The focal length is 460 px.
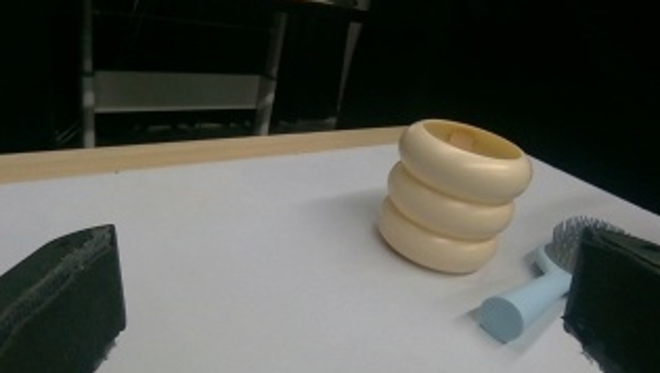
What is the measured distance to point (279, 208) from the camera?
1.313 feet

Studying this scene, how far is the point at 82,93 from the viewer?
57.71 inches

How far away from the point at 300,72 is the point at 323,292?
2.251 meters

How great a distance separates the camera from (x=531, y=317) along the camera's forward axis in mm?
306

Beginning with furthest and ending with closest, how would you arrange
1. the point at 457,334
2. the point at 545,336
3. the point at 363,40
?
the point at 363,40
the point at 545,336
the point at 457,334

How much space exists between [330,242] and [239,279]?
0.307 feet

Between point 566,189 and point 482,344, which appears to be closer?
point 482,344

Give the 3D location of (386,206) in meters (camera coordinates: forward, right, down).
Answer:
(0.381, 0.046, 0.017)

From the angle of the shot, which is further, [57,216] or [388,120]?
[388,120]

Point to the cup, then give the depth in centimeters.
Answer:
(453,193), 33.3 centimeters

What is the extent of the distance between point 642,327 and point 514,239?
40.3cm

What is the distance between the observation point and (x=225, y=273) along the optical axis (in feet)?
0.999

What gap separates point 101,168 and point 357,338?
0.897 ft

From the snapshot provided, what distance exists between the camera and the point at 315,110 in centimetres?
266.0

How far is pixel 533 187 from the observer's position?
1.965 ft

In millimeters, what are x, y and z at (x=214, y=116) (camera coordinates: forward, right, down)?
(2200, -560, -339)

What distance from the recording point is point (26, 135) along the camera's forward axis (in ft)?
4.198

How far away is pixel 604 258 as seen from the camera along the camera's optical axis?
0.082 meters
